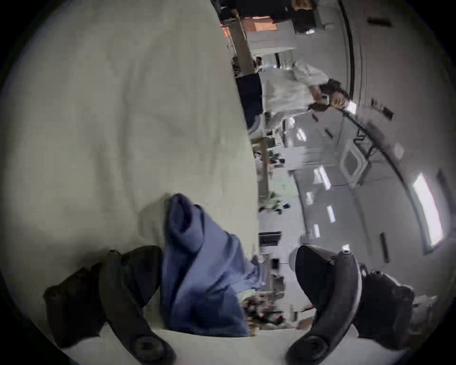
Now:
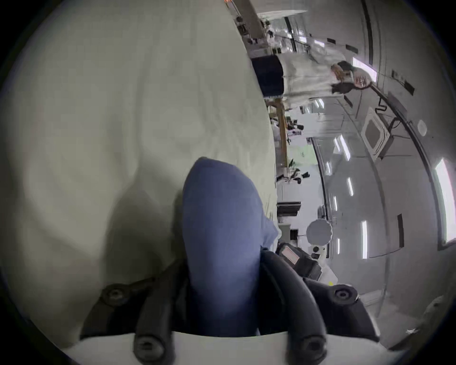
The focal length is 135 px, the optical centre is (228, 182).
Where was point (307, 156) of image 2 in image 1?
[288, 187]
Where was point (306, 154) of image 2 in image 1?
[287, 186]
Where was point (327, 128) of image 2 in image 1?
[307, 160]
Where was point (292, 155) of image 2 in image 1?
[273, 187]
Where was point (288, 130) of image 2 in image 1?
[270, 163]
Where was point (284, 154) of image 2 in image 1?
[266, 187]
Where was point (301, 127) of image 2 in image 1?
[283, 161]
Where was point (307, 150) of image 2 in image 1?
[288, 182]
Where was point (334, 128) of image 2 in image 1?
[314, 160]
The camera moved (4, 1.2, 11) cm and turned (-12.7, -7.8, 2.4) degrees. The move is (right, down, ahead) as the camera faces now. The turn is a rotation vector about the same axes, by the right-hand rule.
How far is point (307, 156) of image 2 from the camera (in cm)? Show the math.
In image 1: (288, 187)
Lens distortion: too large to triangulate
Estimated depth ≈ 501.4 cm
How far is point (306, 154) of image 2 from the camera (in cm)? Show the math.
In image 1: (287, 186)
Lens distortion: too large to triangulate
Estimated depth ≈ 508.0 cm
